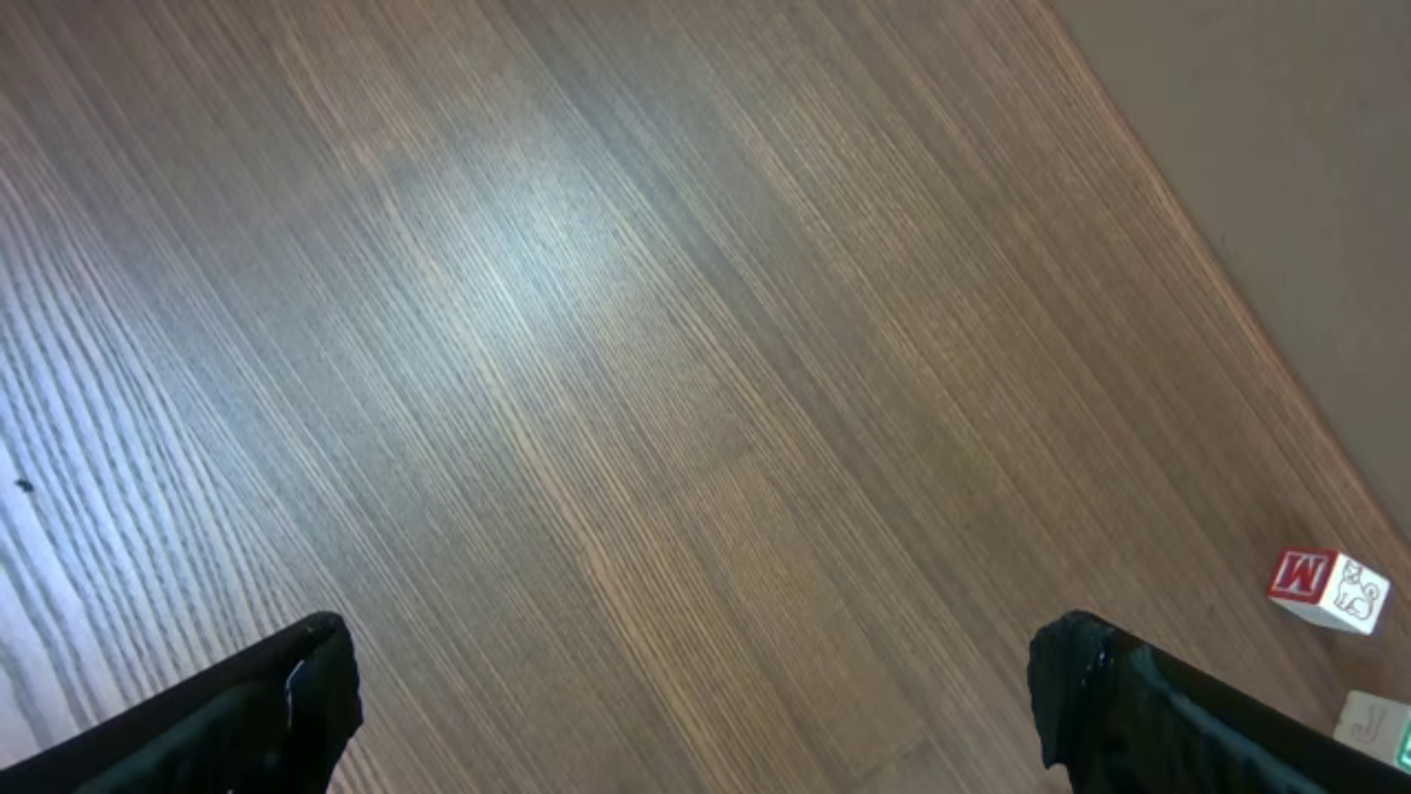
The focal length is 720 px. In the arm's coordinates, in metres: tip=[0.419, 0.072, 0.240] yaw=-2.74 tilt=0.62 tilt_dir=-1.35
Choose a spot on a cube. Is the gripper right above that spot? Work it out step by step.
Cube: pixel (1326, 585)
Spot straight below the gripper: (636, 548)
Offset right in the image: about 0.338 m
Offset up in the image: about -0.018 m
Image right, in the arm's axes = (cos(yaw), sin(yaw)) = (cos(-2.74), sin(-2.74)) = (-0.920, -0.391)
Image up, in the arm's axes = (-sin(yaw), cos(yaw)) = (0.391, -0.920)
Move = offset right * image right + offset up * image up = 0.338 * (-0.920, -0.391) + (-0.018) * (0.391, -0.920) = (-0.318, -0.116) m
Target = tip + move = (0.419, 0.072) + (-0.318, -0.116) = (0.101, -0.044) m
Length of the move = sqrt((-0.318)^2 + (-0.116)^2) = 0.338 m
Lined up (within 0.02 m)? 0.338 >= 0.02, so no
